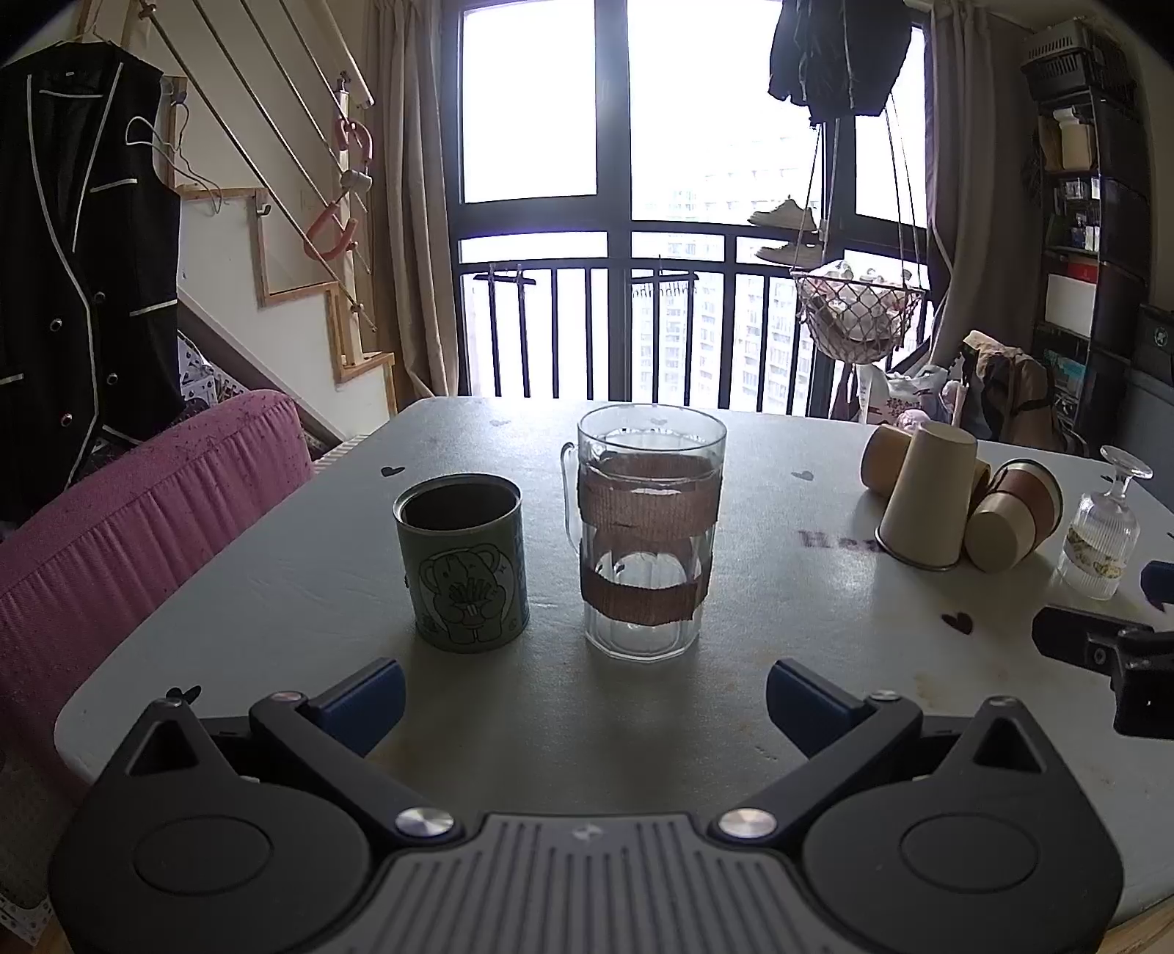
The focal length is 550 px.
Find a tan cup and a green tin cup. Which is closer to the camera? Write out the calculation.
Tan cup: pixel (923, 528), depth: about 36.8 cm
Green tin cup: pixel (475, 571), depth: about 28.4 cm
Comparison: 28.4 < 36.8
Closer: green tin cup
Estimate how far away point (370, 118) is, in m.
1.500
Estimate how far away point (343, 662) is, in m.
0.294
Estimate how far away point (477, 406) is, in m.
0.732
